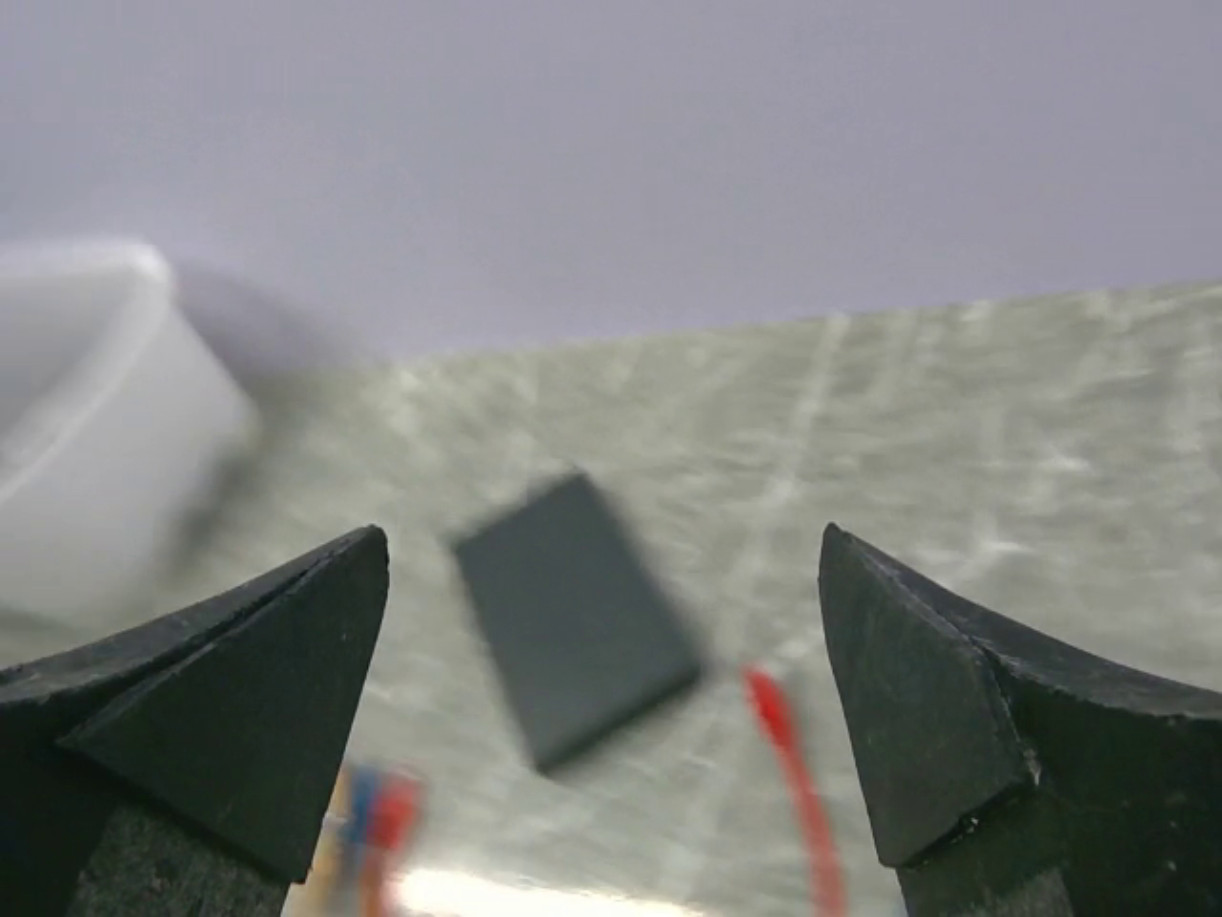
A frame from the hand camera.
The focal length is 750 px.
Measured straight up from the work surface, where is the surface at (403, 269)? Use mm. 82 mm
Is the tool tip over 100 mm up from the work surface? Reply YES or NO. YES
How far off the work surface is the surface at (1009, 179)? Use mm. 88 mm
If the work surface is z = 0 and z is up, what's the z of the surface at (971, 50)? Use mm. 168 mm
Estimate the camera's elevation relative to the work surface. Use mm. 376 mm
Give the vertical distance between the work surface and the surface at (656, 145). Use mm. 145 mm
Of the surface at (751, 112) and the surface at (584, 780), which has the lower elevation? the surface at (584, 780)
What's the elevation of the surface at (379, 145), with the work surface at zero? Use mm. 179 mm
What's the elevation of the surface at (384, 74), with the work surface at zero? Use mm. 221 mm
